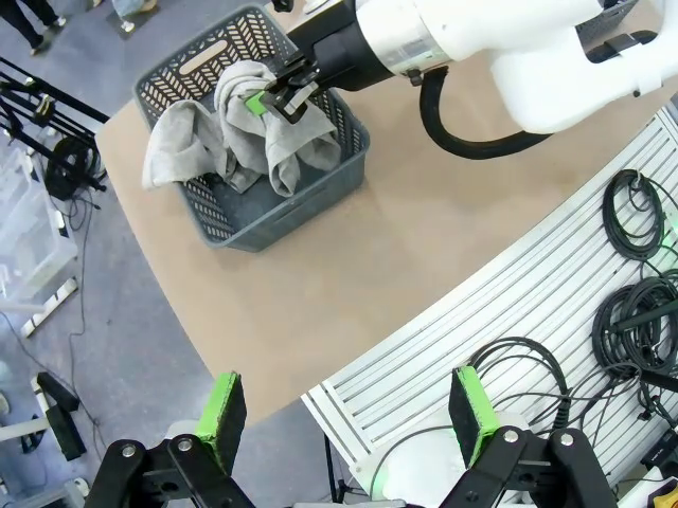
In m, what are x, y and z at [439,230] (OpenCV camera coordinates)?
(0.141, -0.035, 0.516)

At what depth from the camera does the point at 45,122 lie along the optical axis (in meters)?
0.934

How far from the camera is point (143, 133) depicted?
593 mm

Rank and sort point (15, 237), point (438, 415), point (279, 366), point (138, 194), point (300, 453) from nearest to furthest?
point (279, 366) < point (138, 194) < point (438, 415) < point (300, 453) < point (15, 237)

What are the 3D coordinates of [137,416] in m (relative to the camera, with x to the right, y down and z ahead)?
(-0.887, 0.715, 1.429)

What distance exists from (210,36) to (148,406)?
4.954 feet

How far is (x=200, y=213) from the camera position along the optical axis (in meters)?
0.447

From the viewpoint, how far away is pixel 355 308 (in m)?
0.515

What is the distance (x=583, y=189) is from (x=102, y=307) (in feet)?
6.006

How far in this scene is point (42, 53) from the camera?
6.003ft

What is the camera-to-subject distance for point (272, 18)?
0.450m

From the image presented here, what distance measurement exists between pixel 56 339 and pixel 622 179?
7.413ft

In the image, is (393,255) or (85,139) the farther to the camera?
(85,139)

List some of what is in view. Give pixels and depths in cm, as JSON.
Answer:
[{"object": "grey garment", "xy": [212, 149], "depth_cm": 50.3}]

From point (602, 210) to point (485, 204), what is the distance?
334mm

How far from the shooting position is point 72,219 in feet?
5.226

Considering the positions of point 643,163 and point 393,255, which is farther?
point 643,163

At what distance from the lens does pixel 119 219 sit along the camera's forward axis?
5.135 ft
